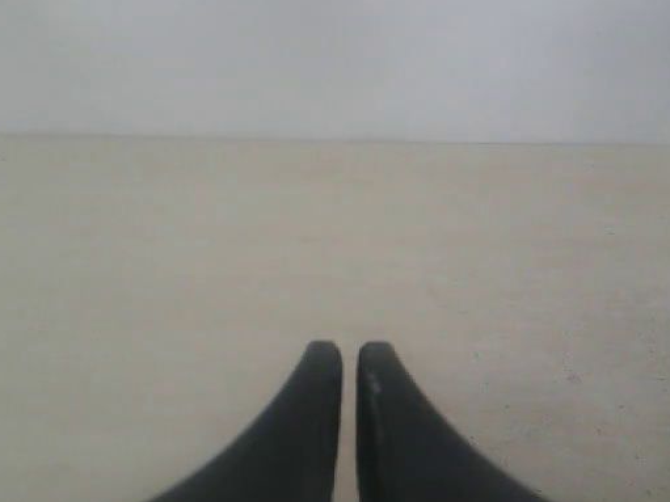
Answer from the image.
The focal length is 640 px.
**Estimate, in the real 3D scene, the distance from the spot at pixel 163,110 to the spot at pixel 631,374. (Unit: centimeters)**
Just about 50.7cm.

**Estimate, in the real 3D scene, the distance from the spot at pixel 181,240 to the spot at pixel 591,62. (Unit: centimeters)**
Just about 40.2cm.

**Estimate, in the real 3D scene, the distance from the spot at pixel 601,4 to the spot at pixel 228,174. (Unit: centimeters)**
Just about 36.7cm.

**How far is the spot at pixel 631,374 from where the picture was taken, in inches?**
Somewhere near 14.4in.

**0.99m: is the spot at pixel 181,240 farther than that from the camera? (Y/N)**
N

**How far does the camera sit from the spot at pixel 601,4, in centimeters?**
I'd say 55.9cm.

